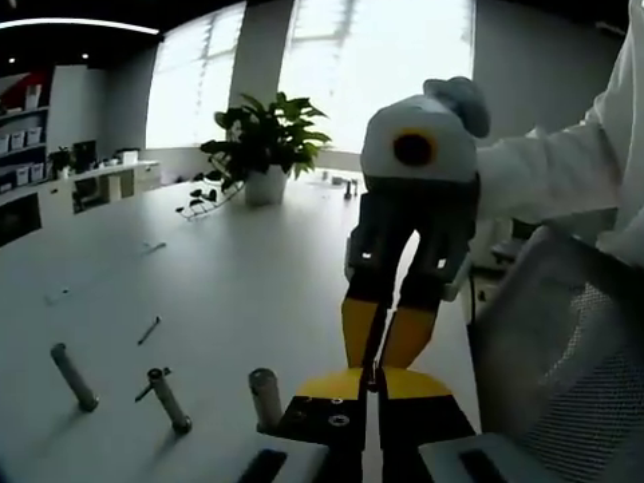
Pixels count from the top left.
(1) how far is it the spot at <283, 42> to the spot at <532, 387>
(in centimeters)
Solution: 299.5 centimeters
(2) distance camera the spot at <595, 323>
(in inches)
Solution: 5.8 inches
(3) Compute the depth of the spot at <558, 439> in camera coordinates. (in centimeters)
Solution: 12.1 centimeters
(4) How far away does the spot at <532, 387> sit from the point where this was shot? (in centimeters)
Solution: 18.7 centimeters
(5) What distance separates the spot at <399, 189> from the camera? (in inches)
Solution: 7.2 inches
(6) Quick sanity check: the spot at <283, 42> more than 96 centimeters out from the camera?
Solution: Yes
